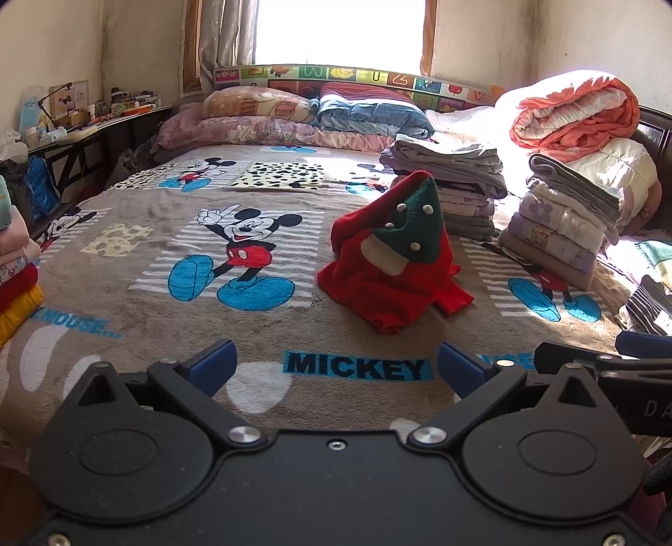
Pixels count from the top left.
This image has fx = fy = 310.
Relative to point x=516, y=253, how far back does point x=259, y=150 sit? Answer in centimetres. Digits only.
61.6
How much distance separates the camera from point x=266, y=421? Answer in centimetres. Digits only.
28.1
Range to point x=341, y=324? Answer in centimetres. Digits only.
40.5
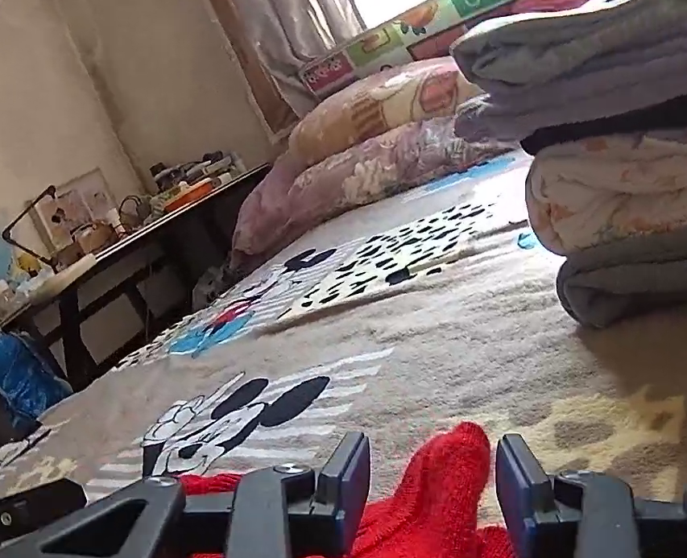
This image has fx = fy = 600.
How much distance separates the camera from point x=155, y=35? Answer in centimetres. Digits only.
207.1
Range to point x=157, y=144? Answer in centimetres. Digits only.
228.1
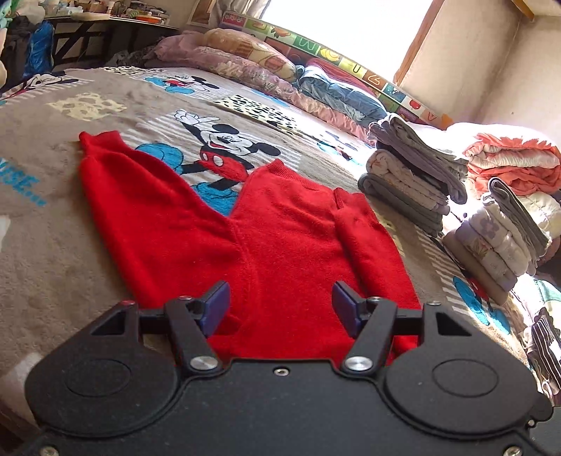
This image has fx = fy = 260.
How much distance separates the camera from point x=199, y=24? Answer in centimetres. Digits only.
134.7
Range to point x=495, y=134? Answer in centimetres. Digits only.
74.9
